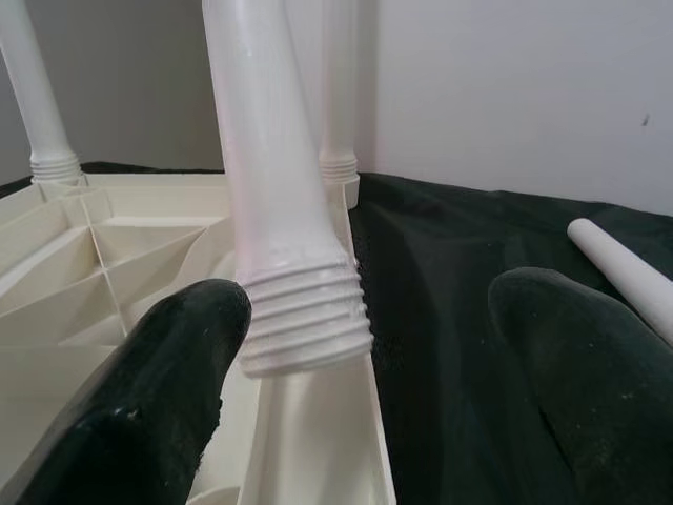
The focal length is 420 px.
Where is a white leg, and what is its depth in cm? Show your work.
Position in the image: (338, 155)
Opposite edges: (323, 104), (355, 103)
Size in the image = √((355 - 323)² + (104 - 103)²) = 32 px
Physical size ≈ 3.6 cm
Depth = focal length × physical size / size in the image = 420 × 3.6 / 32 = 47.2 cm
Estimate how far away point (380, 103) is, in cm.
48.6
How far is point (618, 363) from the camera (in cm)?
6.4
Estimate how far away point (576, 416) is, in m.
0.07
